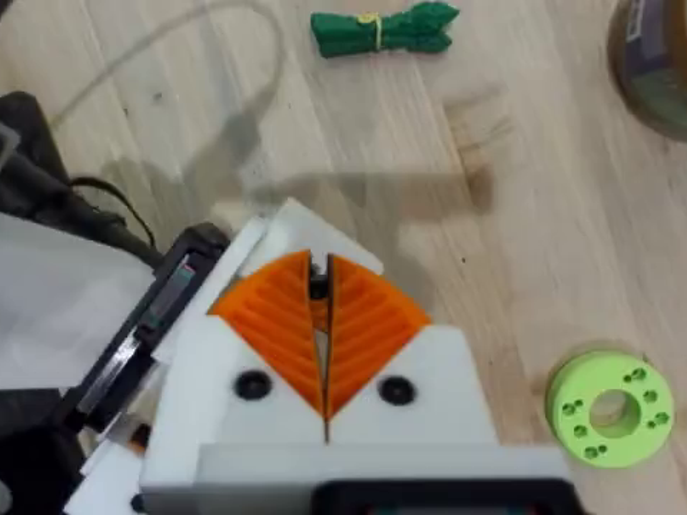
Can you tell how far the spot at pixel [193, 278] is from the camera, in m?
0.209 meters

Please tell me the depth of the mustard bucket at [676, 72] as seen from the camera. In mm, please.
318 millimeters

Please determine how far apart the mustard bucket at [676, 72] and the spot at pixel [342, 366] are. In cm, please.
30.1 centimeters

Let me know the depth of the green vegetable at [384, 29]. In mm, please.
365 millimeters

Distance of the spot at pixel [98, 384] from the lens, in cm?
20.8 centimeters

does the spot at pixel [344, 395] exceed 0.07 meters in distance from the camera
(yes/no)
yes

